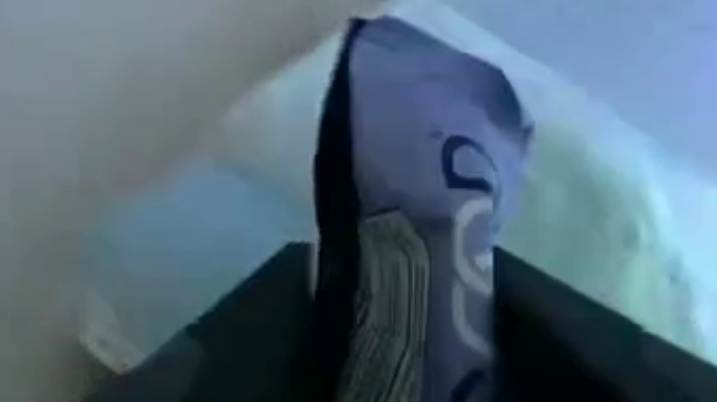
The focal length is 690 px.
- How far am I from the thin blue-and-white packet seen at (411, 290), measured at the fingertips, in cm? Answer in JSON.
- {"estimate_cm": 2.4}
